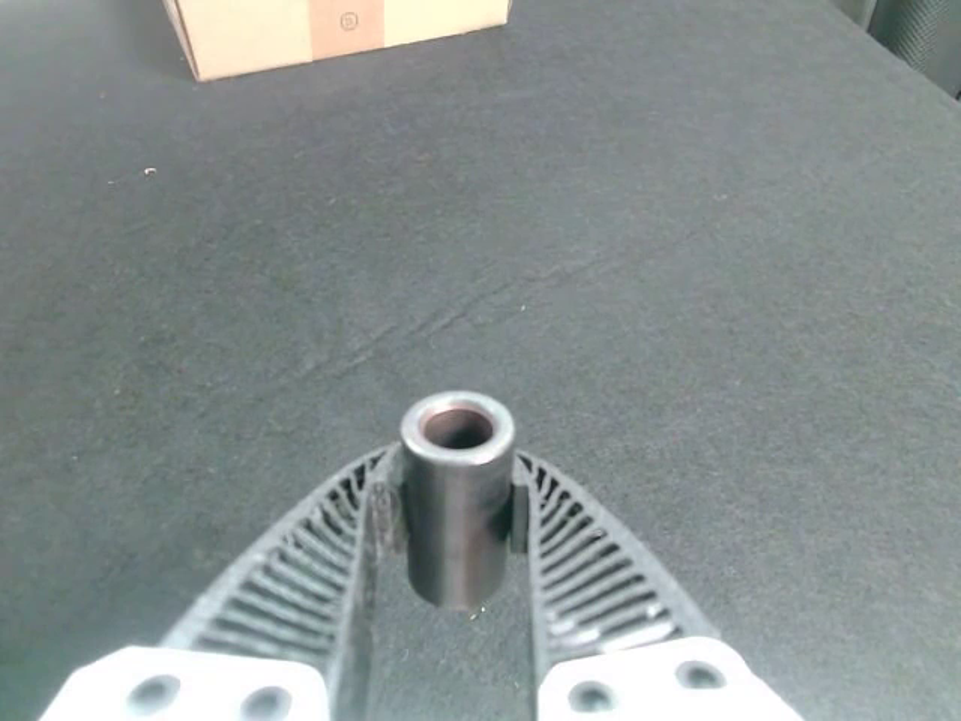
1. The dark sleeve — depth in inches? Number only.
4.6
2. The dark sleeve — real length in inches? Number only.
1.7
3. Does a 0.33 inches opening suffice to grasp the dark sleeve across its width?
No
